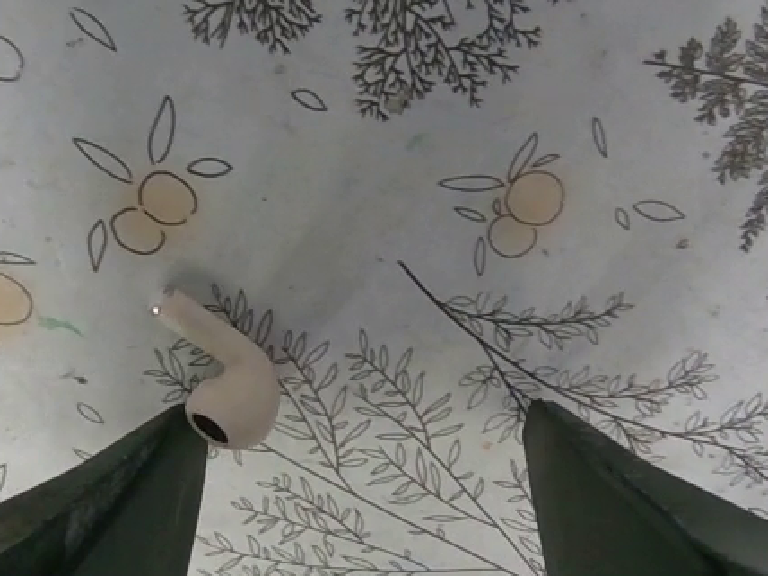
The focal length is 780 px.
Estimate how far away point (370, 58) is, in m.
0.117
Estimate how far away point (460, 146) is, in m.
0.125
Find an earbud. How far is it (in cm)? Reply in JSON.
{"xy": [230, 404], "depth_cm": 14.0}
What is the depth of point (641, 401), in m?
0.154
